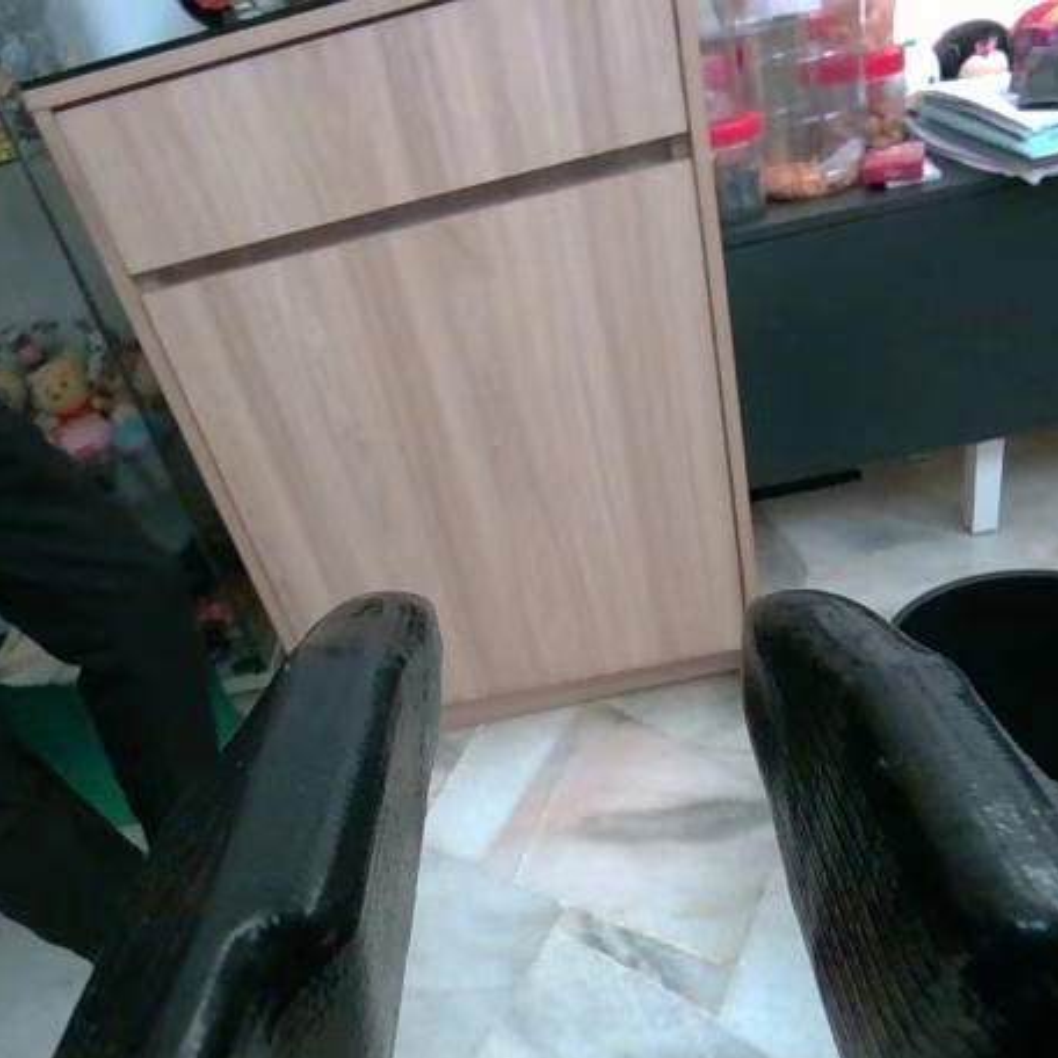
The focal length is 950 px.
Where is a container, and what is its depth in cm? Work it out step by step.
Location: (732, 138)
Opposite edges: (737, 117), (737, 221)
Apparent span = 221 - 117 = 104 px
Real span ~ 10.7 cm
Depth = focal length * real span / apparent span = 950 * 10.7 / 104 = 97.7 cm
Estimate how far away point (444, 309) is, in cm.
90.9
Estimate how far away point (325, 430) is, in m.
0.97
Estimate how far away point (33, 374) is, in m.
1.27
